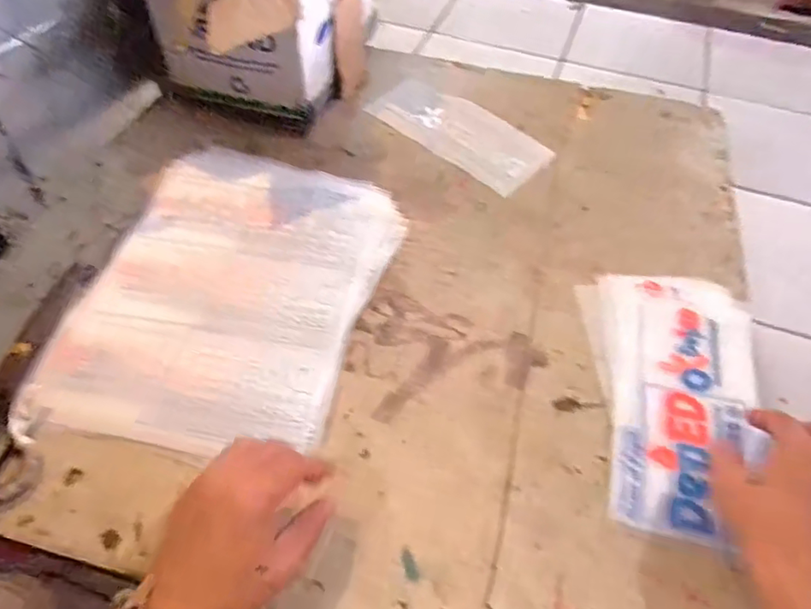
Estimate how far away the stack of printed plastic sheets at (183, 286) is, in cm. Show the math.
Edges: (13, 438), (405, 221)
Real span: about 46.1 cm
Span in the image = sqrt((405 - 13)^2 + (438 - 221)^2) = 448 px
Focal length: about 550 px
Distance from the camera = focal length * real span / span in the image = 550 * 46.1 / 448 = 56.6 cm
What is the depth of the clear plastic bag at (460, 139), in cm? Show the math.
Edges: (391, 89), (533, 176)
Real span: about 22.6 cm
Span in the image = sqrt((533 - 391)^2 + (176 - 89)^2) = 167 px
Distance from the camera = focal length * real span / span in the image = 550 * 22.6 / 167 = 74.4 cm
